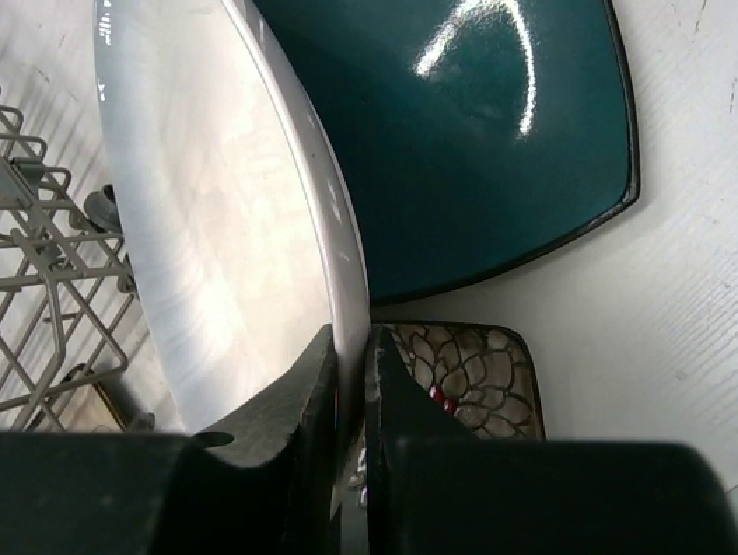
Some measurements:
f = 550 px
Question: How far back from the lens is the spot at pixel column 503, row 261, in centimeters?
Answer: 23.6 cm

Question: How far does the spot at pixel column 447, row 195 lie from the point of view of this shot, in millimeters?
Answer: 248 mm

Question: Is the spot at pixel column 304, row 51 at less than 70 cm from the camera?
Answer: yep

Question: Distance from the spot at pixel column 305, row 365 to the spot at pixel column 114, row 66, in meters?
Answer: 0.225 m

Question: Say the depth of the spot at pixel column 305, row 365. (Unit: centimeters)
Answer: 11.2 cm

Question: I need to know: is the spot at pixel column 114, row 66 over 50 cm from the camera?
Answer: nope

